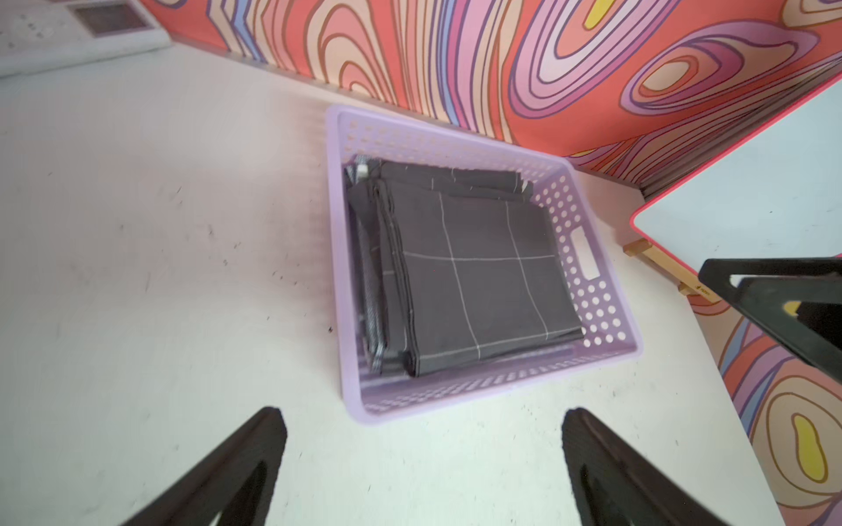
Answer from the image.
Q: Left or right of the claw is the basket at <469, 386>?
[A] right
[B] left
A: [A] right
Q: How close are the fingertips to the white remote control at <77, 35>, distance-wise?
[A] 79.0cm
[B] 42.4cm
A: [B] 42.4cm
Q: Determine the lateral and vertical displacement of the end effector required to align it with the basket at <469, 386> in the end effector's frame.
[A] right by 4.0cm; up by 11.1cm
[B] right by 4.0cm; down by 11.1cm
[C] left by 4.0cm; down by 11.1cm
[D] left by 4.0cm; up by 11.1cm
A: [B] right by 4.0cm; down by 11.1cm
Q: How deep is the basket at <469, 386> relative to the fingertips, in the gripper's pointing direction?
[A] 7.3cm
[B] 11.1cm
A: [B] 11.1cm
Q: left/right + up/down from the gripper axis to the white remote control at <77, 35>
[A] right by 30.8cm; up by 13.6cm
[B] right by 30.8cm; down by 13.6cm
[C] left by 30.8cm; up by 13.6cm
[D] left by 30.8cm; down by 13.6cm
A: [C] left by 30.8cm; up by 13.6cm
